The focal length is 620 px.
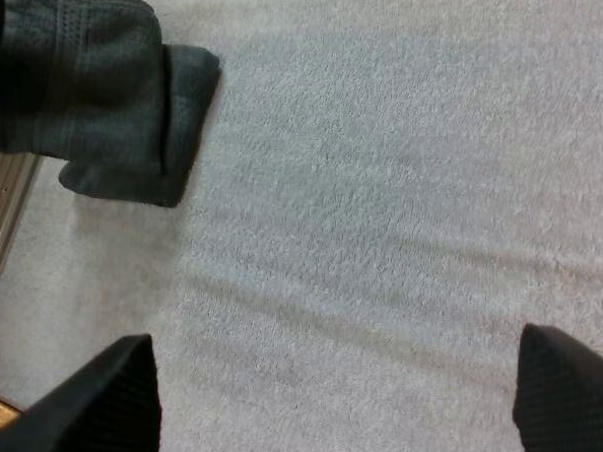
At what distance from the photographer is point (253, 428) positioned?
42.4 cm

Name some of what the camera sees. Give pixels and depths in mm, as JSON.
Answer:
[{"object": "held towel", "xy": [73, 71], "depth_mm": 454}, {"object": "folded towel", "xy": [154, 153], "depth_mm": 514}]

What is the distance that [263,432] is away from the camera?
0.419m

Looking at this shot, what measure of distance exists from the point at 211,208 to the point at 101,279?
132mm

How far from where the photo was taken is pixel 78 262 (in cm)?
57.5

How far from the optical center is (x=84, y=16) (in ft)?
1.479

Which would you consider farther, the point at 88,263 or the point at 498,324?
the point at 88,263

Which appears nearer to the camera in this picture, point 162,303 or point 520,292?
point 520,292

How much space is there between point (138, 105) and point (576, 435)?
461mm

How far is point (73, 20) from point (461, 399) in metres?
0.364

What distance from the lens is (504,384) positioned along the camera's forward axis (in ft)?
1.128

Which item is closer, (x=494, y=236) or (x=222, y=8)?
(x=494, y=236)

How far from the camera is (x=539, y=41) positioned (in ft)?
1.260

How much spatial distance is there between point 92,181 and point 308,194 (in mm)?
220

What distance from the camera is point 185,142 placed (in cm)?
52.1

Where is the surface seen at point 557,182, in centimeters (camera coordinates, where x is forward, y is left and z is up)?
(35.6, -14.6, 2.5)

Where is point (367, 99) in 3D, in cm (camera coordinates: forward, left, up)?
(44.3, -4.7, 9.1)

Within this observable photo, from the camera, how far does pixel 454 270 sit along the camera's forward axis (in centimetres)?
37.6
